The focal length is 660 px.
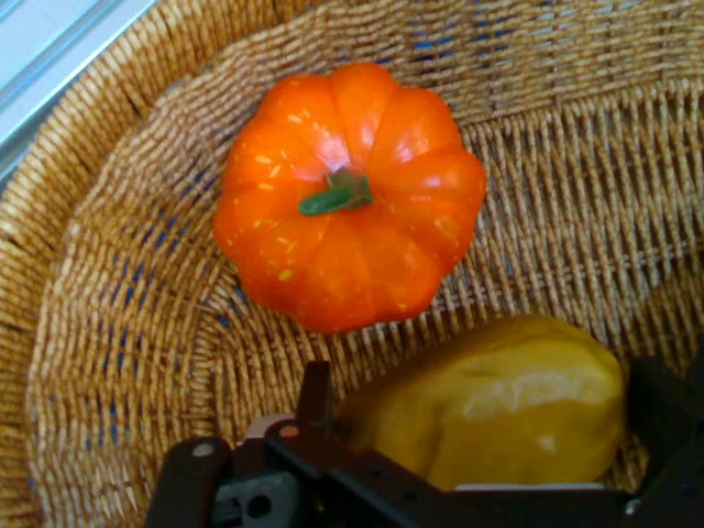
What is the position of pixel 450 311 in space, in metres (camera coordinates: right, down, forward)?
(0.034, 0.017, 0.229)

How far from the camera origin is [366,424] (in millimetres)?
180

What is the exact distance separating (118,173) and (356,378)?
101 millimetres

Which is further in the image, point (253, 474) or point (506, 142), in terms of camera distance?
point (506, 142)

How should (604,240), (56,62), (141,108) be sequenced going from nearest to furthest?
(141,108)
(604,240)
(56,62)

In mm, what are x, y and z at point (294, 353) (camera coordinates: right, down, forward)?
(-20, 31, 228)

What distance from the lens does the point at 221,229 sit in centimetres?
19.1

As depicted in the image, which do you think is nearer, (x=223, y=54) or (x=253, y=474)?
(x=253, y=474)

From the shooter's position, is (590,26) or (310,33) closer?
(310,33)

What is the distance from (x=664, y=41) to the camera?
23.8 cm

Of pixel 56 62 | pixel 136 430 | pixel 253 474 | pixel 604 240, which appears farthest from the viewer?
pixel 56 62

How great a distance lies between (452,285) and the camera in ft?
0.760

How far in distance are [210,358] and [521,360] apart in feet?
0.350

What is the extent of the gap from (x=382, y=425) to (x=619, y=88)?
151 millimetres

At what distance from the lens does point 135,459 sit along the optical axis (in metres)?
0.211

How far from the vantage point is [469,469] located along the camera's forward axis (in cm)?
17.2

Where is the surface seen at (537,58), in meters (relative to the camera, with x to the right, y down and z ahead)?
(0.065, -0.072, 0.236)

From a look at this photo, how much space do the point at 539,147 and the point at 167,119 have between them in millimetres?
129

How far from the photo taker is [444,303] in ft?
0.755

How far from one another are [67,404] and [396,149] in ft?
0.392

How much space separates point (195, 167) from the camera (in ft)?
0.727

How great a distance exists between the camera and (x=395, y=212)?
184 millimetres

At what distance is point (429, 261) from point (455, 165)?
0.093ft
